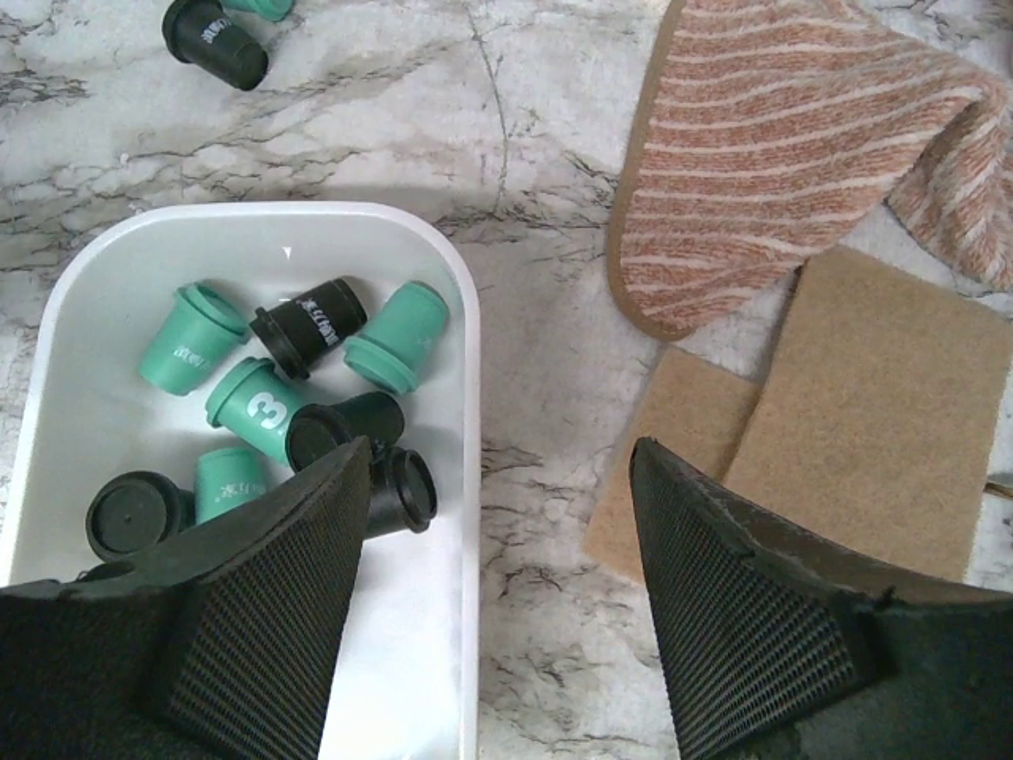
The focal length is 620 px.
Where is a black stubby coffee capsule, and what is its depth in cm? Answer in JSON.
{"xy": [304, 328], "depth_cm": 26.1}
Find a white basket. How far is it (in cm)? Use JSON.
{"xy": [100, 423], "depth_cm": 25.0}
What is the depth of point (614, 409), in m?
0.283
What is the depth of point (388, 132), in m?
0.317
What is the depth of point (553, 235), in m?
0.303
